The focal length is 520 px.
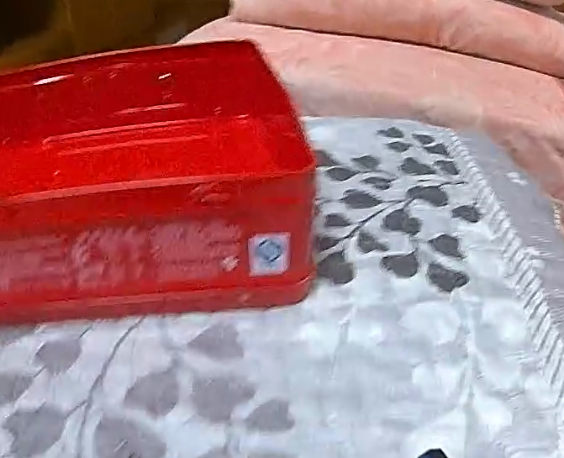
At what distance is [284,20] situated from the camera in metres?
0.89

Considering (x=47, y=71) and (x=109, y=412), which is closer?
(x=109, y=412)

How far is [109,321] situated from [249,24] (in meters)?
0.82

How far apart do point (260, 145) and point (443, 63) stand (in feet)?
1.81

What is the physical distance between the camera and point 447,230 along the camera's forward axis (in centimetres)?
29.2

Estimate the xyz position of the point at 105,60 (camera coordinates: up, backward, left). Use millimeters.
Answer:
(135, -371, 131)

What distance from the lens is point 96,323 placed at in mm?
223

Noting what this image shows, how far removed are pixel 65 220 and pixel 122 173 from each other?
6.26 inches

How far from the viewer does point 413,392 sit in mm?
196

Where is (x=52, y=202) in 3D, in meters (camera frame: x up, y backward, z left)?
(0.012, -0.187, 0.088)

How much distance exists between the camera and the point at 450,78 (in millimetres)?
751

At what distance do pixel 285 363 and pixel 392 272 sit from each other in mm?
81

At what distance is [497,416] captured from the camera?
18.6 cm

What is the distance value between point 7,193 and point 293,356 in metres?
0.24

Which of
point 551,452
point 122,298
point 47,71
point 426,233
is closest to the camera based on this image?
point 551,452

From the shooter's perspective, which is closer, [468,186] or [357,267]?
[357,267]

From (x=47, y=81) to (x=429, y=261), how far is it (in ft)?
1.02

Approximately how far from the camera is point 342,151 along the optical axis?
37.0cm

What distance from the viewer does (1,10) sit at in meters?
1.84

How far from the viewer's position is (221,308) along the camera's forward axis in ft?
0.76

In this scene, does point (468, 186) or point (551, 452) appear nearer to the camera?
point (551, 452)

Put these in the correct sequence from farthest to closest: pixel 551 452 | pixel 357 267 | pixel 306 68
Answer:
pixel 306 68
pixel 357 267
pixel 551 452

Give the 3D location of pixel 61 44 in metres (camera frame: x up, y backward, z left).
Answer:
(0.848, -2.026, 0.921)
